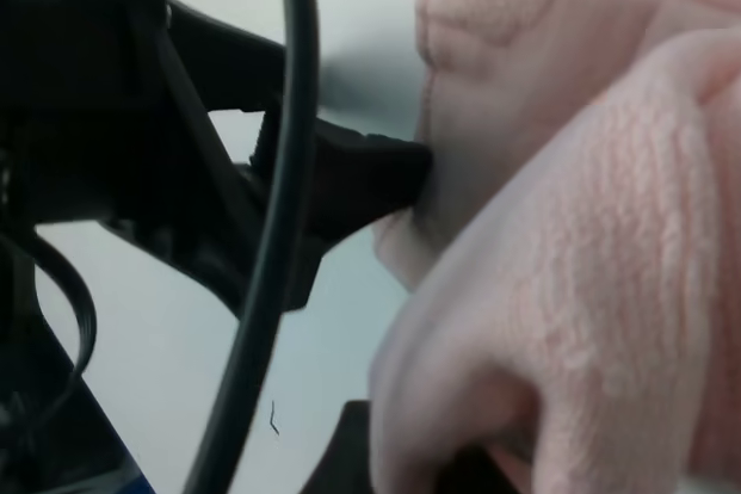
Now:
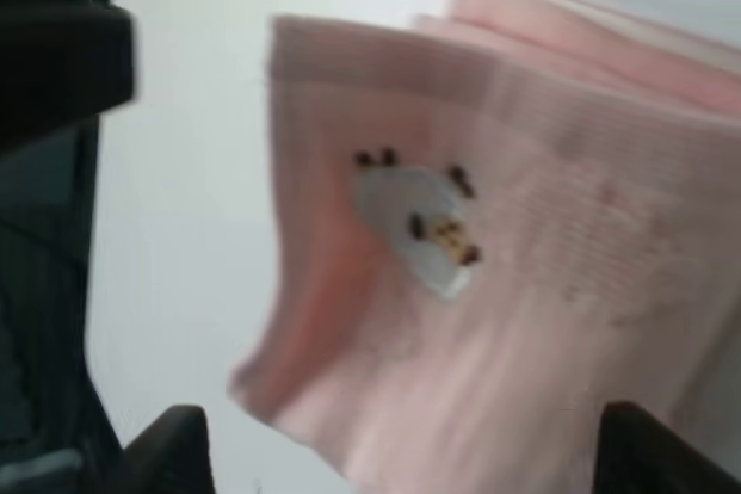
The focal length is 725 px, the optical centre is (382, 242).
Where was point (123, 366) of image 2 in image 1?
[38, 292]
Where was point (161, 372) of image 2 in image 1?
[92, 292]
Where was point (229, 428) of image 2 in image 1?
[184, 340]
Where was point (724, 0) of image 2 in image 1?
out of view
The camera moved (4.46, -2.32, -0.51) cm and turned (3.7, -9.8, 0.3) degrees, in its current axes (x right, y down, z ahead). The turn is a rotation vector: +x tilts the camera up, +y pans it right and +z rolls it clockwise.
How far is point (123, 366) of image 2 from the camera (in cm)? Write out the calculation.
Match in image 1: (38, 292)
Lens distortion: small
With the camera's turn undone = (38, 292) rotated by (-3.7, 9.8, -0.3) degrees = (179, 336)
Disparity in x = 179 - 123 = 56 px
Pixels from centre = 179 - 382 = -203 px
Depth = (focal length * move right - pixels from centre * move ahead) / disparity = (725 * 4.46 - (-203) * (-0.51)) / 56 = (3233.5 - 103.53) / 56 = 3129.97 / 56 = 55.9 cm
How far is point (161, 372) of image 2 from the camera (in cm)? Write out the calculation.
Match in image 1: (92, 292)
Lens distortion: small
With the camera's turn undone = (92, 292) rotated by (-3.7, 9.8, -0.3) degrees = (227, 337)
Disparity in x = 227 - 161 = 66 px
Pixels from centre = 227 - 382 = -155 px
Depth = (focal length * move right - pixels from centre * move ahead) / disparity = (725 * 4.46 - (-155) * (-0.51)) / 66 = (3233.5 - 79.05) / 66 = 3154.45 / 66 = 47.8 cm
